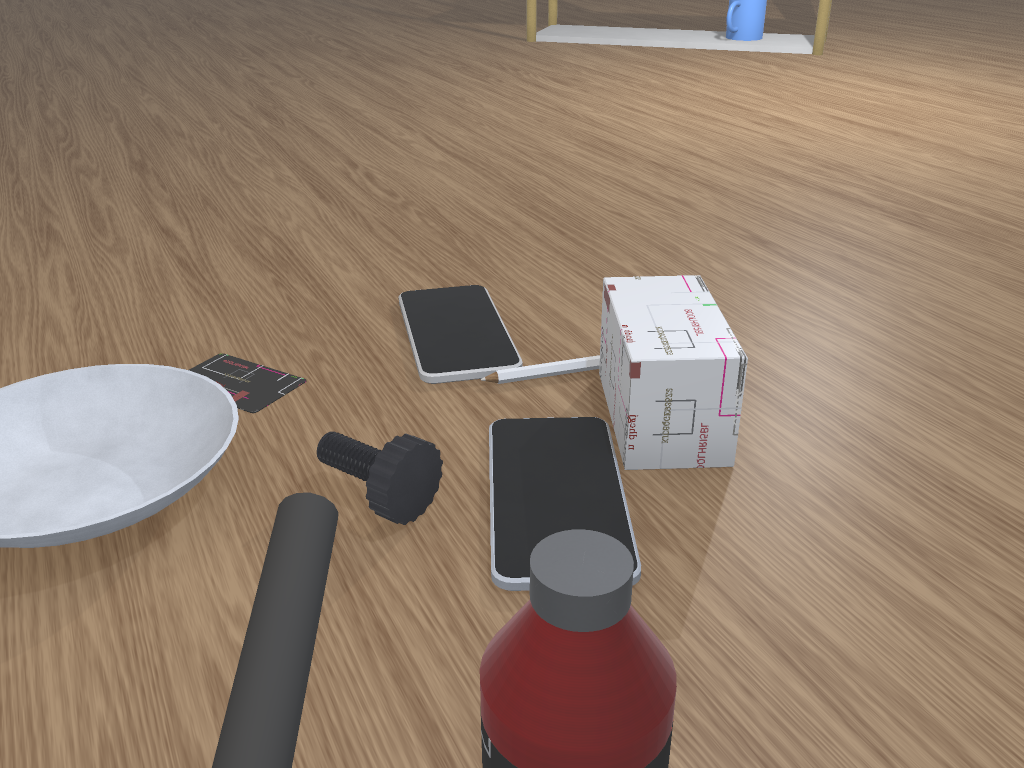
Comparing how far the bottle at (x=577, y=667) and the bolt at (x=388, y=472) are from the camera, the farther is the bolt.
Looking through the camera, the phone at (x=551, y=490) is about 53.5 centimetres away.
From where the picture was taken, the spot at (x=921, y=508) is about 53.1 centimetres away.
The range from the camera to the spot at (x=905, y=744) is 38.9 centimetres.
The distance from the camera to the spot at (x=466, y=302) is 76.8 centimetres.
